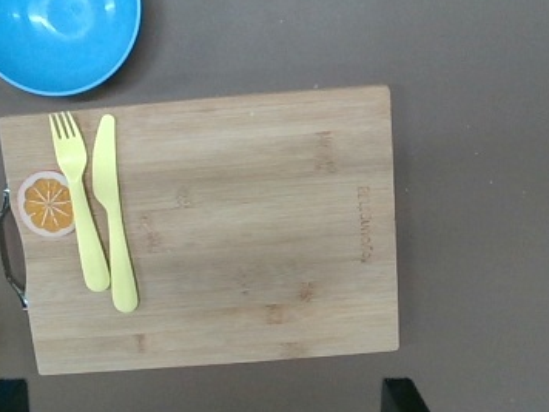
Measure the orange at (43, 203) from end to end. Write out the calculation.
True size ≈ 5.7 cm
Edges: (38, 171), (49, 237)
Size in pixels = √((49 - 38)² + (237 - 171)²) = 67 px
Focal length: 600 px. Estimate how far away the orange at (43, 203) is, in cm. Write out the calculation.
Depth = focal length · true size / size in pixels = 600 · 5.7 / 67 = 51.0 cm
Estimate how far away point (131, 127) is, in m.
0.500
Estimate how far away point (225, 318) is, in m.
0.531
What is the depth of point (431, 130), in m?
0.512
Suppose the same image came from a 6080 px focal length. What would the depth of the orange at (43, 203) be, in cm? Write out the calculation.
Depth = focal length · true size / size in pixels = 6080 · 5.7 / 67 = 517.3 cm
